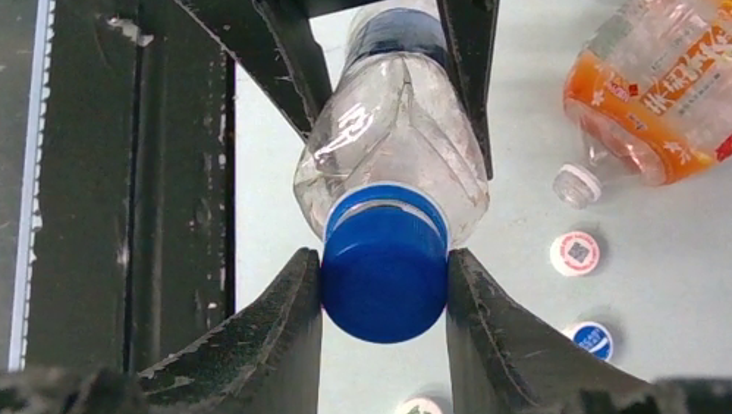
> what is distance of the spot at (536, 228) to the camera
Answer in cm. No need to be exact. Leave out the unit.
42
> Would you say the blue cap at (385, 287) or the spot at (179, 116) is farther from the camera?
spot at (179, 116)
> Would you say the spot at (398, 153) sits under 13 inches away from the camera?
yes
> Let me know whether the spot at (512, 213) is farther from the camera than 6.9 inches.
yes
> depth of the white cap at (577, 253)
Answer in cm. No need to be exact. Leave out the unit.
41
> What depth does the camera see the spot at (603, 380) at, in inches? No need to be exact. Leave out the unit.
3
